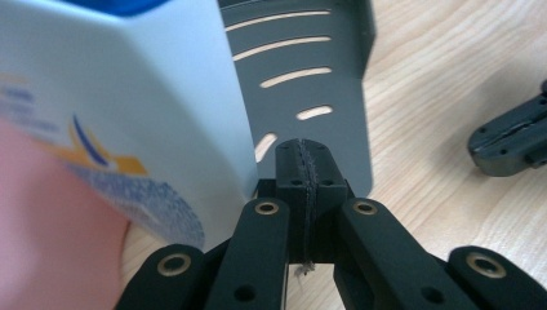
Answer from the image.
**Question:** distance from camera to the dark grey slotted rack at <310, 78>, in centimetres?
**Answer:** The dark grey slotted rack at <310, 78> sits about 21.2 cm away.

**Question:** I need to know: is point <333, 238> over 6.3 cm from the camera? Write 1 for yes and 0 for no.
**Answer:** 1

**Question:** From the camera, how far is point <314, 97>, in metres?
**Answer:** It's 0.201 m away.

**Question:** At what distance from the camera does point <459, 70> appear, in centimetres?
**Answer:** 21.6 cm, roughly.

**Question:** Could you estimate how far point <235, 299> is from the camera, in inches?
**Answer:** Maybe 1.9 in.

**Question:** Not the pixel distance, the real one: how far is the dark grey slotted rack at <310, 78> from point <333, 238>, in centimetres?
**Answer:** My estimate is 15.4 cm.

